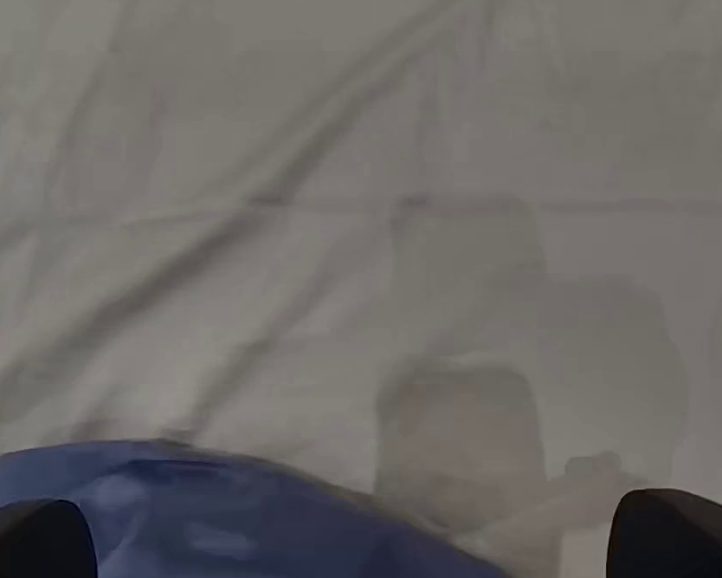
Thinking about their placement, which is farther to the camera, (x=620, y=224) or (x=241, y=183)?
(x=241, y=183)

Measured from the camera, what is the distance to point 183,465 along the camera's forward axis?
0.509 ft

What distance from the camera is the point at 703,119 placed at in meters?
0.17

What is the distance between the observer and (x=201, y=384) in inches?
6.35

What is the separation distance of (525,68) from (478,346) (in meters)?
0.12

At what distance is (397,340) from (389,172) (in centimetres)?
6.3

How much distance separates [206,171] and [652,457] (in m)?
0.20

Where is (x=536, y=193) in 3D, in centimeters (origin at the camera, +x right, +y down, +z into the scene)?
(6.4, -3.4, 17.0)

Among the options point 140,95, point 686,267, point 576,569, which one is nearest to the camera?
point 576,569

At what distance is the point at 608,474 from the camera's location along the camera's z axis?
0.14m

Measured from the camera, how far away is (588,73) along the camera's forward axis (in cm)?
18.5

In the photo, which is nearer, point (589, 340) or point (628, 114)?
point (589, 340)

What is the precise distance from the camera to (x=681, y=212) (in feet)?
0.53

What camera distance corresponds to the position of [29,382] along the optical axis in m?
0.17

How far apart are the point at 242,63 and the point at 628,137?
17.0 cm

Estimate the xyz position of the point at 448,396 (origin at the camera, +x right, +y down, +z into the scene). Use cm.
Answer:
(2.8, 3.4, 15.2)

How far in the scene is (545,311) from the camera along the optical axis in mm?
157

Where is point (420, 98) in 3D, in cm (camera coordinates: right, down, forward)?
(2.4, -7.7, 18.8)

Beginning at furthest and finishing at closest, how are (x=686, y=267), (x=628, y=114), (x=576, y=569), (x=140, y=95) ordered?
1. (x=140, y=95)
2. (x=628, y=114)
3. (x=686, y=267)
4. (x=576, y=569)

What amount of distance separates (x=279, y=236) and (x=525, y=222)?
88 millimetres

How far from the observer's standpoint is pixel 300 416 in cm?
15.5

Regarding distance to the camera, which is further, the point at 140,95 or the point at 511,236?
the point at 140,95
